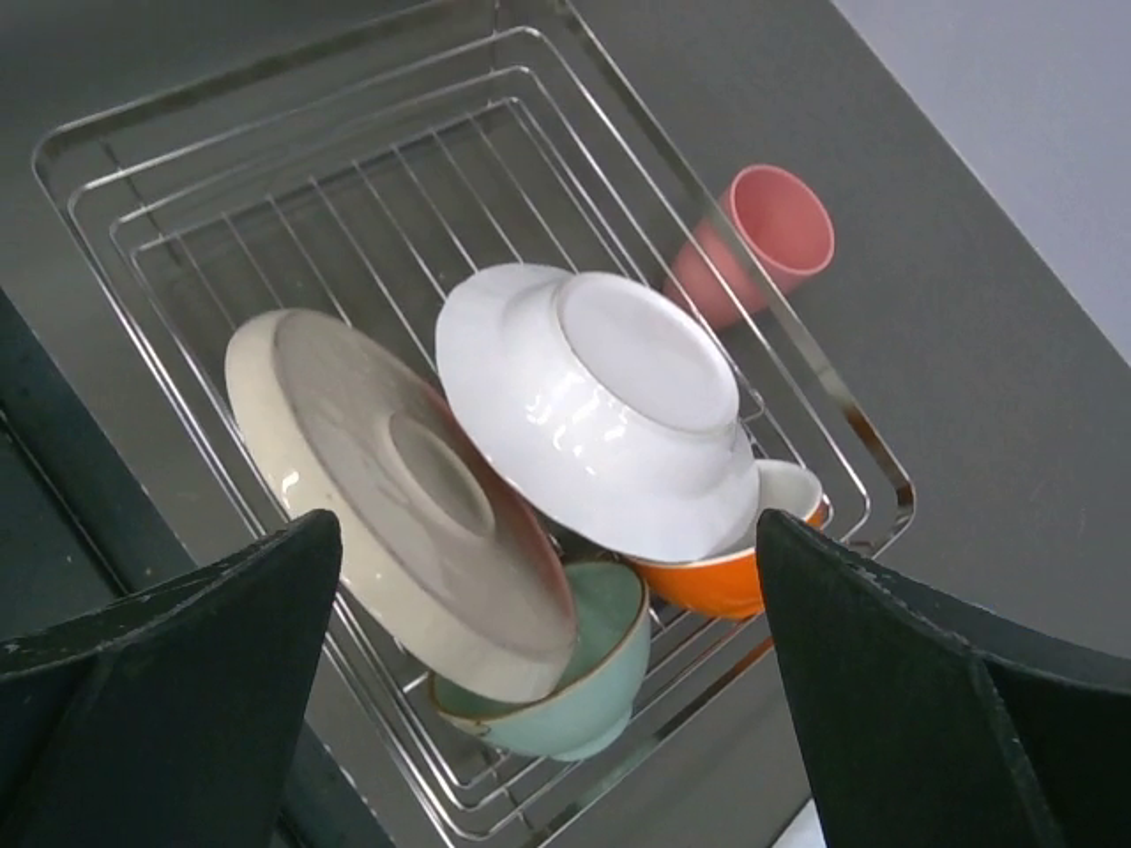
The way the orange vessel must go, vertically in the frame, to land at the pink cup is up.
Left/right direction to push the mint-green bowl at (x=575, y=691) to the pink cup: right.
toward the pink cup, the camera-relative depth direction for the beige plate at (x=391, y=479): farther
